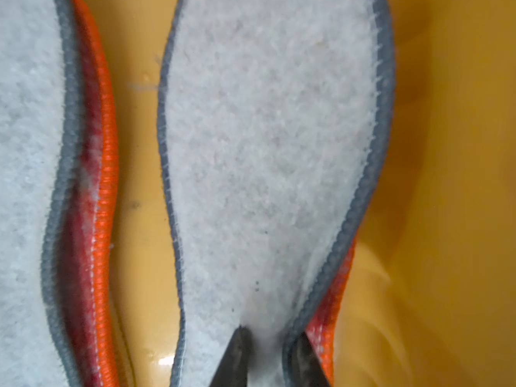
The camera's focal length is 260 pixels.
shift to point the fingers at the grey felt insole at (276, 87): 2 mm right / 79 mm up
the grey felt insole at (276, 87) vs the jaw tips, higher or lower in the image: higher
